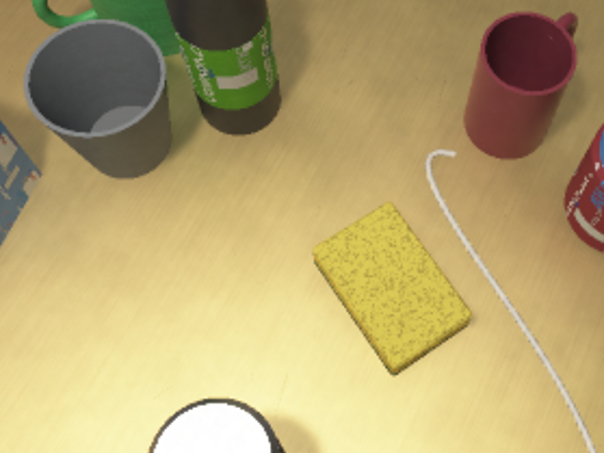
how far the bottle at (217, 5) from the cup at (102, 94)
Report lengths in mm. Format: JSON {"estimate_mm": 164}
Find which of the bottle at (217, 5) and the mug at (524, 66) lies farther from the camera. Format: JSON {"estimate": "mug"}
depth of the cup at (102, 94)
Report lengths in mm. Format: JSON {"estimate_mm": 649}
